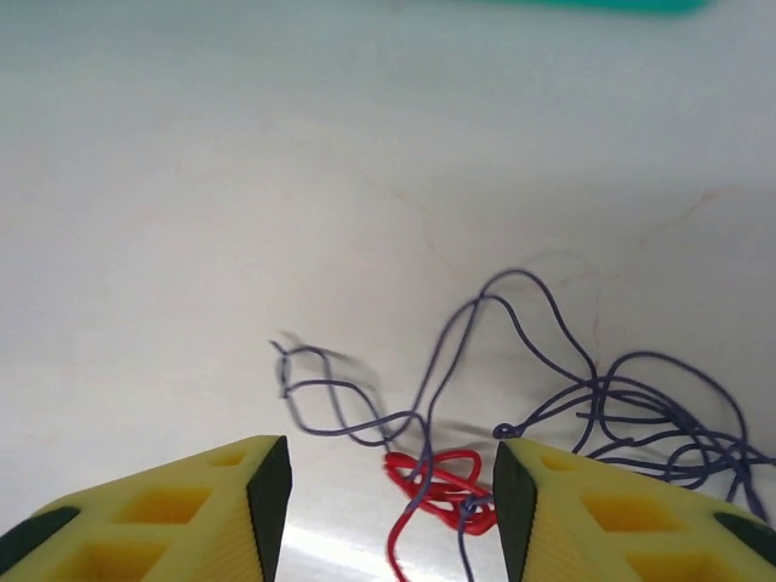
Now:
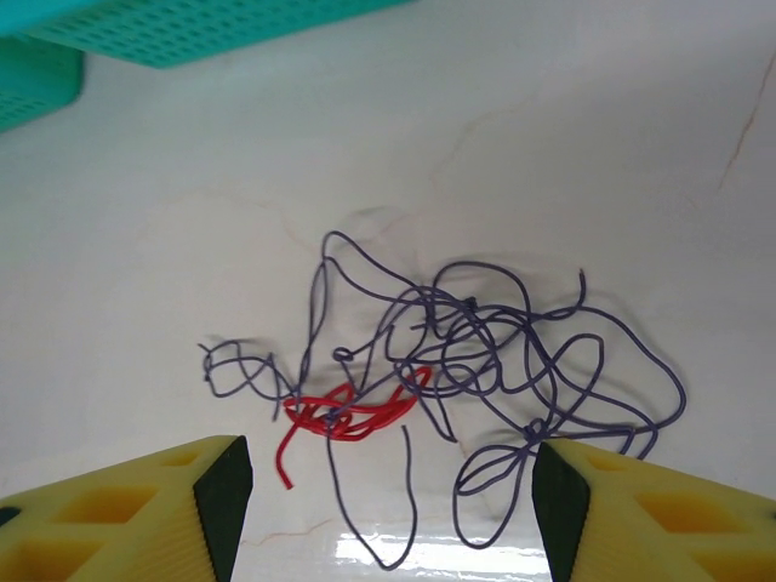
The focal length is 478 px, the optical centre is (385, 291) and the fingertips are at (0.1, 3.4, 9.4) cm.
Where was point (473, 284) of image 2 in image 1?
[669, 385]
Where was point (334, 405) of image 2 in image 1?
[473, 492]
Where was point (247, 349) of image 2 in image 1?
[340, 370]
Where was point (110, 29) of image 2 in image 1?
out of view
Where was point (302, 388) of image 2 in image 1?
[400, 438]
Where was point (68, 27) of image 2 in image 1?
out of view
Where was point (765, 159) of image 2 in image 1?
out of view
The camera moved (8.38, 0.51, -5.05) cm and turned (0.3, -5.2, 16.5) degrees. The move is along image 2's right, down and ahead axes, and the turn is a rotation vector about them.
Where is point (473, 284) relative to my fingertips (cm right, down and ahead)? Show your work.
Match in image 1: (669, 385)
Lens distortion: small
Corrected for the turn = (669, 385) rotated by (-0.3, 5.2, -16.5) degrees = (748, 297)
Parallax in x = 748 - 473 = 275 px
Pixels from centre = 748 - 385 = 363 px
Depth = (focal length * move right - pixels from centre * move ahead) / parallax = (478 * 8.38 - 363 * (-5.05)) / 275 = (4005.64 - (-1833.15)) / 275 = 5838.79 / 275 = 21.2 cm
Right of the camera = (x - centre x) * depth / focal length = (473 - 385) * 21.2 / 478 = 3.9 cm
Down from the camera = (y - centre y) * depth / focal length = (284 - 291) * 21.2 / 478 = -0.3 cm
Offset = (right, down, depth) - fingertips = (3.9, -0.3, 21.2) - (0.1, 3.4, 9.4) = (3.8, -3.7, 11.8) cm
Between the fingers? no
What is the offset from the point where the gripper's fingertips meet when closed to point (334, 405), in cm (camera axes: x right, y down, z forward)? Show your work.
Match in image 1: (473, 492)
Lens distortion: small
Corrected for the turn = (473, 492) rotated by (-0.3, 5.2, -16.5) degrees = (574, 460)
Parallax in x = 574 - 334 = 240 px
Pixels from centre = 574 - 385 = 189 px
Depth = (focal length * move right - pixels from centre * move ahead) / parallax = (478 * 8.38 - 189 * (-5.05)) / 240 = (4005.64 - (-954.45)) / 240 = 4960.09 / 240 = 20.7 cm
Right of the camera = (x - centre x) * depth / focal length = (334 - 385) * 20.7 / 478 = -2.2 cm
Down from the camera = (y - centre y) * depth / focal length = (405 - 291) * 20.7 / 478 = 4.9 cm
Offset = (right, down, depth) - fingertips = (-2.2, 4.9, 20.7) - (0.1, 3.4, 9.4) = (-2.3, 1.5, 11.3) cm
Between the fingers? no
